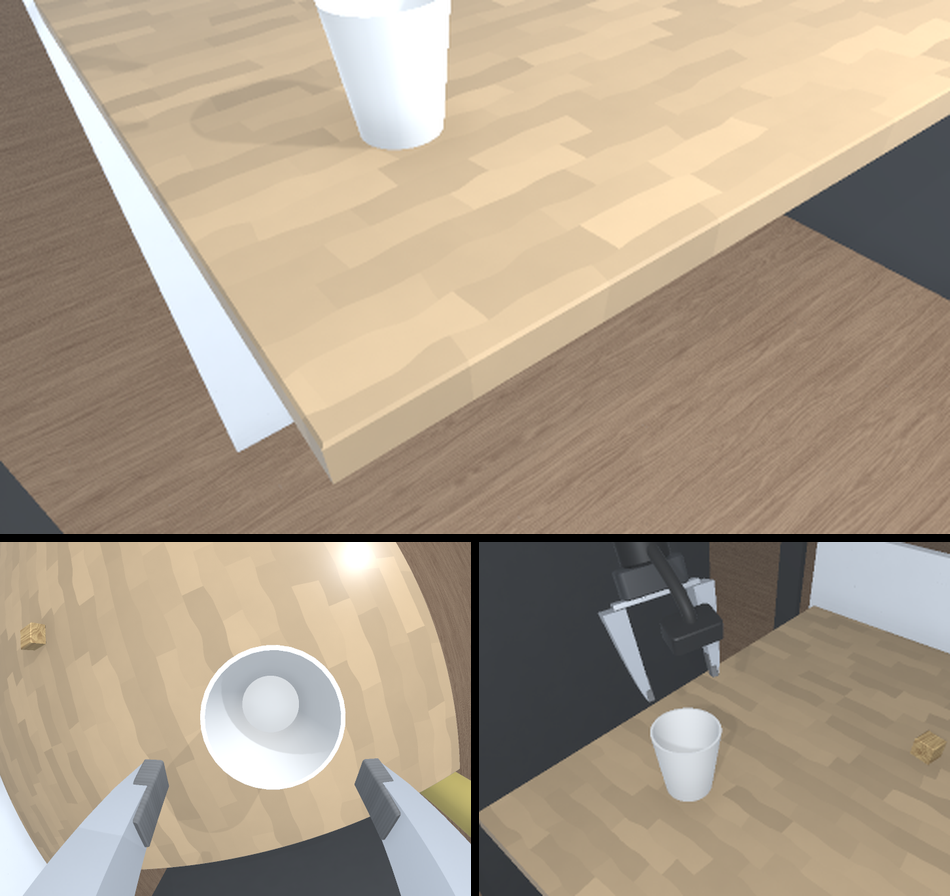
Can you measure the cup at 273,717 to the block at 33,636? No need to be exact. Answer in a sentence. In the real scene, the cup at 273,717 and the block at 33,636 are separated by 340 mm, point to point.
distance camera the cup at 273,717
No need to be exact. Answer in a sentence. In camera coordinates, the cup at 273,717 has a depth of 236 mm.
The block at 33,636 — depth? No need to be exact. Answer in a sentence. Relative to the camera, the block at 33,636 sits at a depth of 236 mm.
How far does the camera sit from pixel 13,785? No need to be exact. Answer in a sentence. The depth of pixel 13,785 is 327 mm.
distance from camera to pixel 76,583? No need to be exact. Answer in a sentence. Pixel 76,583 sits 243 mm from the camera.
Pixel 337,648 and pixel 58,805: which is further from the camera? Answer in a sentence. Of the pair pixel 337,648 and pixel 58,805, the one farther out is pixel 58,805.
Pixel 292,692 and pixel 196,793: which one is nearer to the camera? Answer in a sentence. Of the two, pixel 292,692 and pixel 196,793, the one nearest the camera is pixel 292,692.
